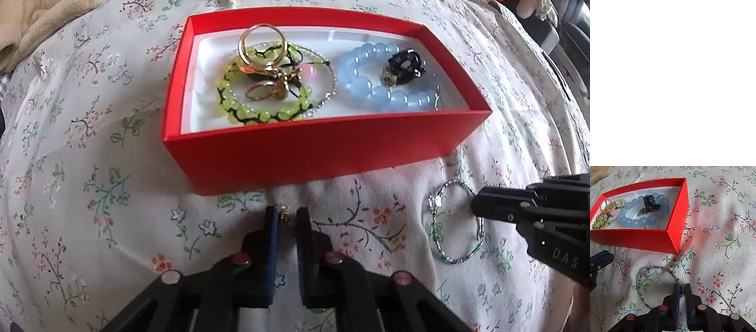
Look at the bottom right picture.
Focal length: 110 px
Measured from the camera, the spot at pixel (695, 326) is 59 mm away.
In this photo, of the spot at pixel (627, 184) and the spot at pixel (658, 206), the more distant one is the spot at pixel (627, 184).
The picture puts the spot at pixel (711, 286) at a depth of 110 mm.
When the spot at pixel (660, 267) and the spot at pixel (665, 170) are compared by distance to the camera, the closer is the spot at pixel (660, 267).
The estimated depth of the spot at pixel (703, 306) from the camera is 72 mm.
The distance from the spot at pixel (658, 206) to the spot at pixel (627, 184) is 202 mm.
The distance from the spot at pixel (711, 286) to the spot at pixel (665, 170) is 289 mm.
